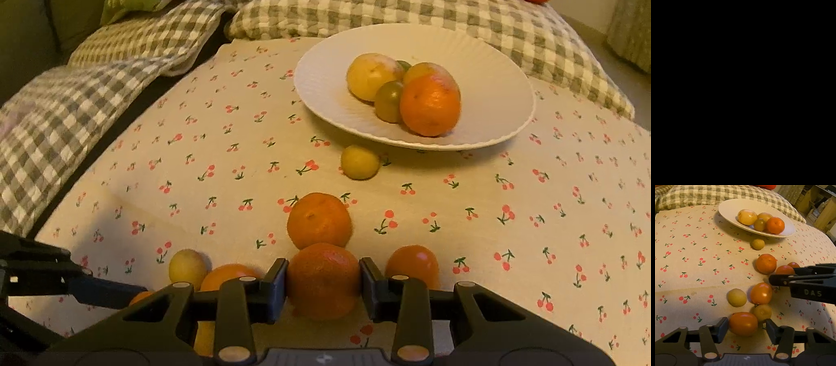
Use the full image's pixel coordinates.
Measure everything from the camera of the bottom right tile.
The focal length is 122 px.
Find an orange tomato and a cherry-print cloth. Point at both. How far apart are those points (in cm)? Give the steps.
Orange tomato: at (743, 323), depth: about 14.7 cm
Cherry-print cloth: at (685, 263), depth: about 19.2 cm
Offset across the image: about 13.9 cm
Depth offset = 19.2 - 14.7 = 4.5 cm
Total distance = sqrt(offset across the image^2 + depth offset^2) = sqrt(13.9^2 + 4.5^2) = 14.6 cm
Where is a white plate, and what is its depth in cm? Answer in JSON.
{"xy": [727, 209], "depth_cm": 26.2}
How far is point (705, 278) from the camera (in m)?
0.189
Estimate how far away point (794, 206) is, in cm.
182.2
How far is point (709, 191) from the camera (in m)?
0.272
